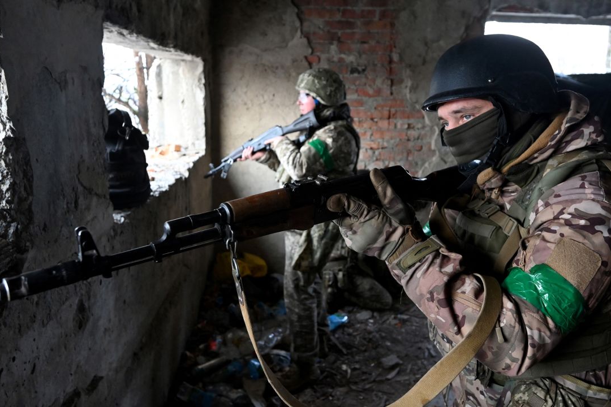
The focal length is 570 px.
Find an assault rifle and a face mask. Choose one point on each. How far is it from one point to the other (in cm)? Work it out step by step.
Assault rifle: pixel (229, 224), depth: about 95.3 cm
Face mask: pixel (472, 137), depth: about 106.4 cm
Gap in the image plane: about 46.9 cm
Depth gap = 106.4 - 95.3 = 11.1 cm
Straight-line distance = sqrt(gap in the image plane^2 + depth gap^2) = sqrt(46.9^2 + 11.1^2) = 48.2 cm
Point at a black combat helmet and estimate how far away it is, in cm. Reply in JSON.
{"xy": [495, 74], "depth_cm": 104.4}
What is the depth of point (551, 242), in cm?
88.7
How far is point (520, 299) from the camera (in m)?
0.881
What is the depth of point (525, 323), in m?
0.870
